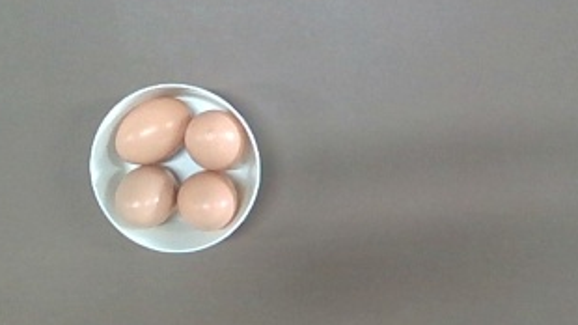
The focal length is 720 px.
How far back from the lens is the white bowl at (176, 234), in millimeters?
The white bowl at (176, 234) sits about 513 mm away.
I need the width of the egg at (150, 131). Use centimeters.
I'd say 4.6 cm.
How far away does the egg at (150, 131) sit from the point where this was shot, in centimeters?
About 50.5 cm.
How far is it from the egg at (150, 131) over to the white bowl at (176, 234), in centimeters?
About 7.6 cm, straight-line.
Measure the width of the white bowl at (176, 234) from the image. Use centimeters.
Roughly 11.9 cm.
